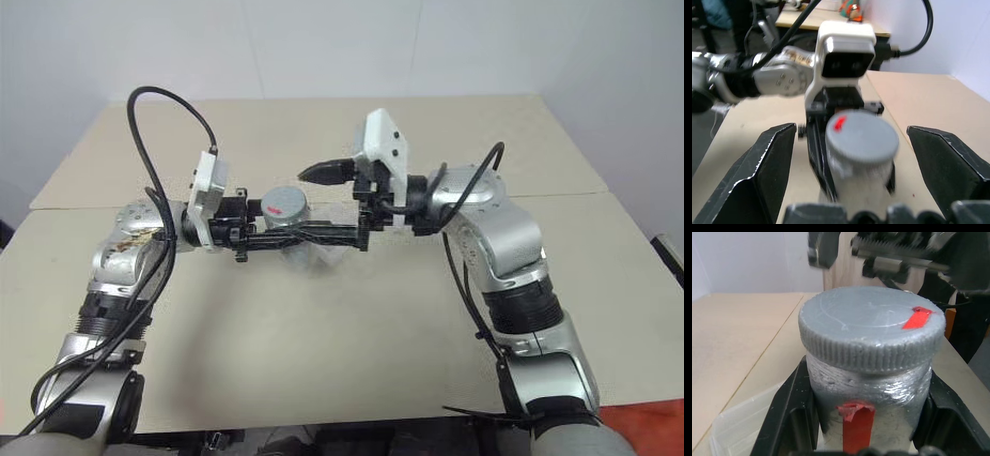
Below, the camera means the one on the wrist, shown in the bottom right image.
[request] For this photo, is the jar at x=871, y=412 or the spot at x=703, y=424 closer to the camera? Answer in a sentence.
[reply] Looking at the jar at x=871, y=412 and the spot at x=703, y=424, what sits nearer the lens is the jar at x=871, y=412.
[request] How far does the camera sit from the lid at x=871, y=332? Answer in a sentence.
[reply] The distance between the lens and the lid at x=871, y=332 is 5.1 cm.
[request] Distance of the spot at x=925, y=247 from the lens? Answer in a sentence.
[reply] The range from the camera to the spot at x=925, y=247 is 9.5 cm.
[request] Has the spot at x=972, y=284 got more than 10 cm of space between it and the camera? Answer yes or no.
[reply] No
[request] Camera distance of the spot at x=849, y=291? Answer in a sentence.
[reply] The photo places the spot at x=849, y=291 at a depth of 7.3 cm.
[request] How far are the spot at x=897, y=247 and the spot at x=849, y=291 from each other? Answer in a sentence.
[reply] A string stretched from the spot at x=897, y=247 to the spot at x=849, y=291 would measure 5.0 cm.
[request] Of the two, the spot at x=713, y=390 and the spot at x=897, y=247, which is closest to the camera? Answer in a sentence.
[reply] Between the spot at x=713, y=390 and the spot at x=897, y=247, the one closer to the camera is the spot at x=897, y=247.
